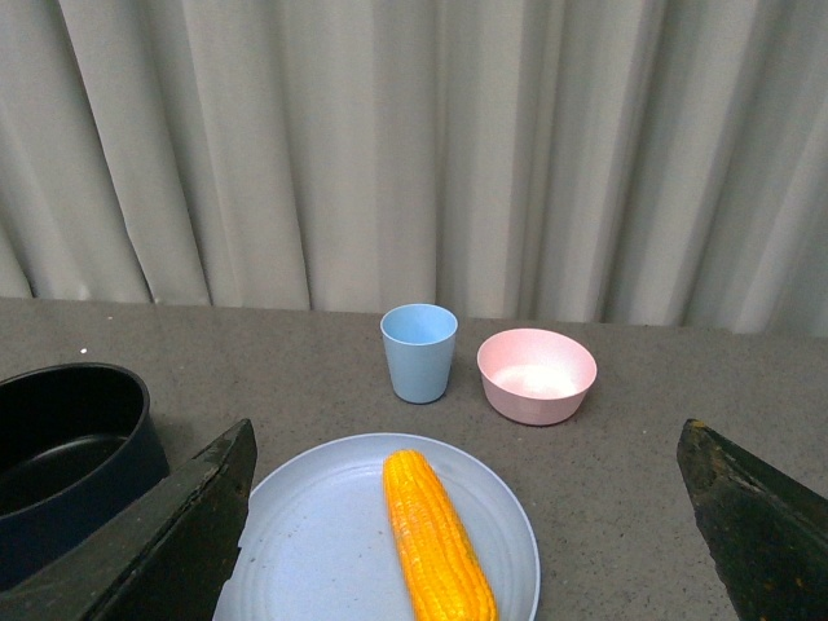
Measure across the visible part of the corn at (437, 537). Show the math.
Real span ≈ 4.7 cm
Opposite edges: (397, 549), (464, 530)
Span in pixels = sqrt((464 - 397)^2 + (549 - 530)^2) = 70 px
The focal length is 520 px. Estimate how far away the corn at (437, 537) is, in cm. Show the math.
Depth = focal length * real span / span in pixels = 520 * 4.7 / 70 = 34.9 cm
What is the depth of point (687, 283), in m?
0.661
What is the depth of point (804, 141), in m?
0.542
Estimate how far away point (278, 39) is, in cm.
55.4
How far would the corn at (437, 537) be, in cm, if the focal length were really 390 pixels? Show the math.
Depth = focal length * real span / span in pixels = 390 * 4.7 / 70 = 26.2 cm
